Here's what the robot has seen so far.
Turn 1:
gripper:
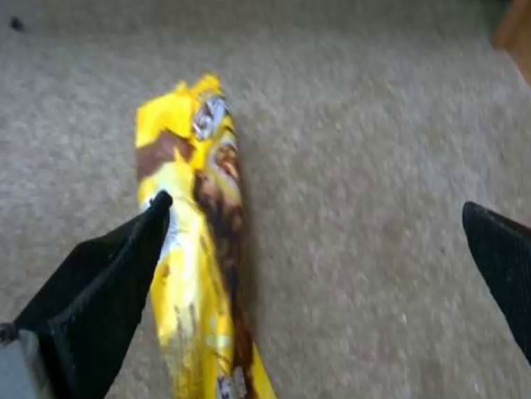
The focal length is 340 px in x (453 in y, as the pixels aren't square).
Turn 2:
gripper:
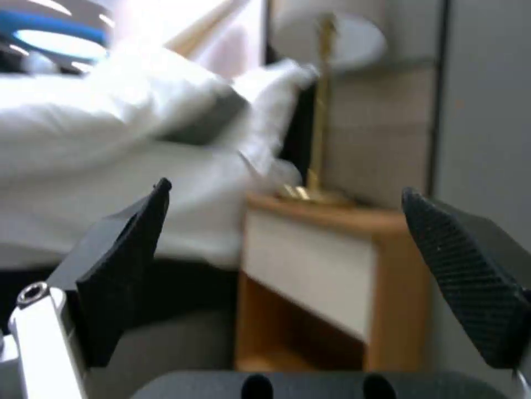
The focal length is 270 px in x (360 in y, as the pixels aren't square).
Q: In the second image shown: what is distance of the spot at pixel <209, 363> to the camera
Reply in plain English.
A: It's about 80.9 cm away.
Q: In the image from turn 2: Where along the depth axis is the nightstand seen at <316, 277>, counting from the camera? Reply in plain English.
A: The depth is 58.1 cm.
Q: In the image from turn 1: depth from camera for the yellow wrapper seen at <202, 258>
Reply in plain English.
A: Depth: 16.7 cm.
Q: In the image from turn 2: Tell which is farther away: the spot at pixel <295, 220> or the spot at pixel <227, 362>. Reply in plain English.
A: The spot at pixel <227, 362> is further.
